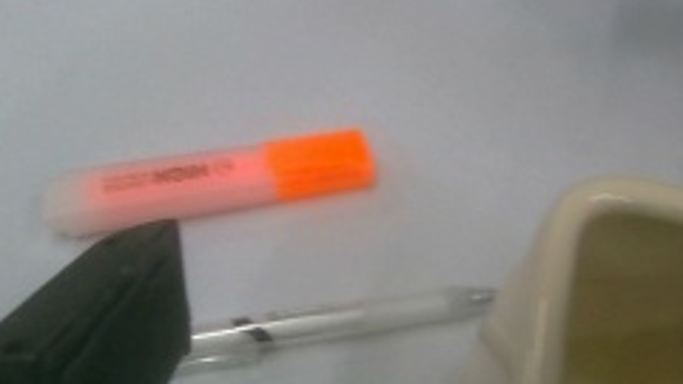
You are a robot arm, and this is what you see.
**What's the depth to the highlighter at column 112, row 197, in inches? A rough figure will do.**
It's about 9 in away.

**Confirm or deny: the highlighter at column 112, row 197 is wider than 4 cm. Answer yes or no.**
no

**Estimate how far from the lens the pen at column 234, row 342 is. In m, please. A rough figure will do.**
Somewhere near 0.20 m.

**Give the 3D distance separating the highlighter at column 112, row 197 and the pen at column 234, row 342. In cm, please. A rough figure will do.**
approx 7 cm

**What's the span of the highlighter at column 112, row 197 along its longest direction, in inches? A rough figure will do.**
around 5 in

